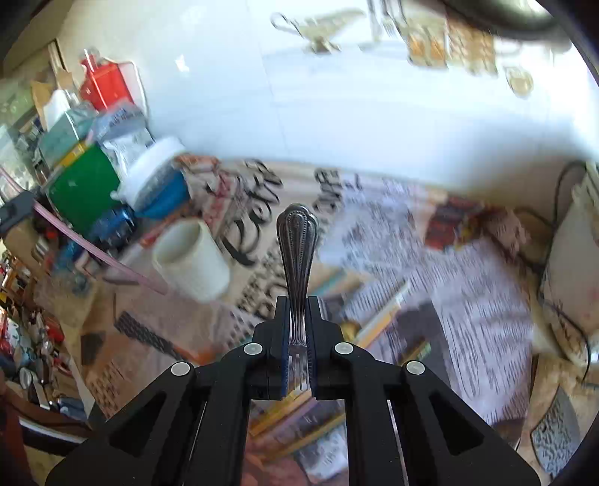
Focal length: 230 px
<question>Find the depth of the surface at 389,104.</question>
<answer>about 261mm</answer>
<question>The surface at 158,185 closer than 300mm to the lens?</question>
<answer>no</answer>
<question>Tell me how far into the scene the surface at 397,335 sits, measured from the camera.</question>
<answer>about 238mm</answer>
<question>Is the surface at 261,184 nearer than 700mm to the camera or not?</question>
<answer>yes</answer>
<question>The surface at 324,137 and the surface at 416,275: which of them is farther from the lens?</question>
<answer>the surface at 324,137</answer>
